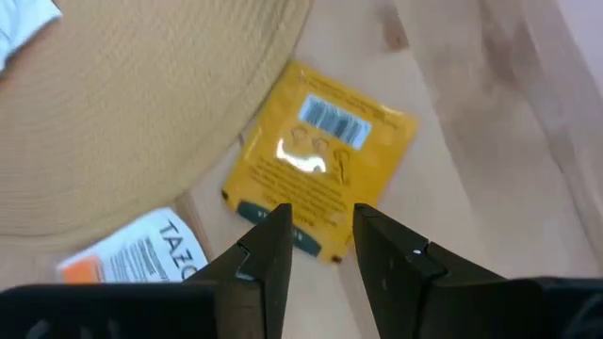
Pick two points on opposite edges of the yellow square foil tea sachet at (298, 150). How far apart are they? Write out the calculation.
True span ≈ 6.5 cm
Edge pixels: (253, 125), (381, 196)
Apparent span = √((381 - 253)² + (196 - 125)²) = 146 px
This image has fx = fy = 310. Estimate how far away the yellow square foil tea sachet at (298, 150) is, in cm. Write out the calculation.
Depth = focal length × true span / apparent span = 310 × 6.5 / 146 = 13.8 cm
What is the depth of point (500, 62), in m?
0.125
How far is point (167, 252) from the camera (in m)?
0.155
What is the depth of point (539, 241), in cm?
12.4
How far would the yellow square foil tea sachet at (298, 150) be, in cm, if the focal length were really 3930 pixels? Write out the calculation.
Depth = focal length × true span / apparent span = 3930 × 6.5 / 146 = 175.0 cm
